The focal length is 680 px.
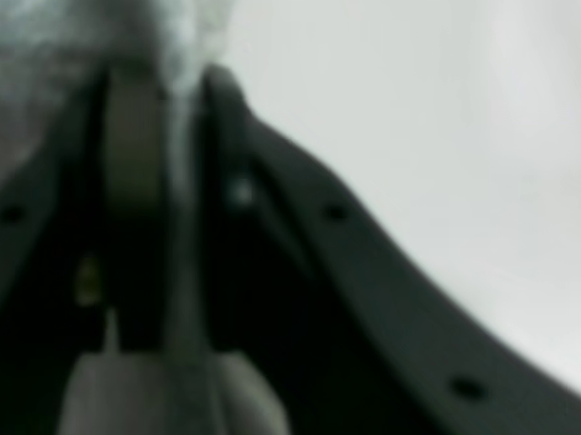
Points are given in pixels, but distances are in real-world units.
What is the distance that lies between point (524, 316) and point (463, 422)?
0.433ft

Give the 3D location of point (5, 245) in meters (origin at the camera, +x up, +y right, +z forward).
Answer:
(-0.003, -0.034, 0.076)

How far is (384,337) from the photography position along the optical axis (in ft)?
0.226

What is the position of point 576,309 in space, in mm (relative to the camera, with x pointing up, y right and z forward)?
(-22, 70, 187)

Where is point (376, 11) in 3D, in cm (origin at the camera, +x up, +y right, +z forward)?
(5.4, 2.2, 17.8)

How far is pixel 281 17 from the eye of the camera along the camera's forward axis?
176 millimetres

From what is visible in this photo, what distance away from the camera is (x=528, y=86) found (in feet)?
0.600

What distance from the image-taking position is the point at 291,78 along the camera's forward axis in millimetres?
177

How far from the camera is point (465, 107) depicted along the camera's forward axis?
0.596 feet

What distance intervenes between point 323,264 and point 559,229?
12.4cm

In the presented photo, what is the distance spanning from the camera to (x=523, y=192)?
0.605 feet

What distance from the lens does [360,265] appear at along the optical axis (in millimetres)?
79

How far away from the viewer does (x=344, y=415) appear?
77 mm

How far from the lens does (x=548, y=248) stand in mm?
186
